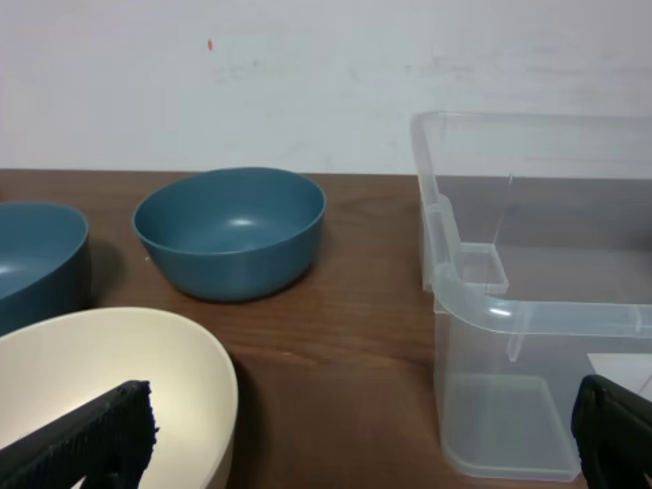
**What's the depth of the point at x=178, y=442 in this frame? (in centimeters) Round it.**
Approx. 26 centimeters

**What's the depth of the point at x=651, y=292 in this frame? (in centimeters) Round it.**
Approx. 36 centimeters

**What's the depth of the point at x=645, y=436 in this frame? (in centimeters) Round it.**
Approx. 7 centimeters

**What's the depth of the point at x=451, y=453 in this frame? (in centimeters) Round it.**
Approx. 24 centimeters

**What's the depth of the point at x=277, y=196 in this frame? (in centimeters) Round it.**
Approx. 46 centimeters

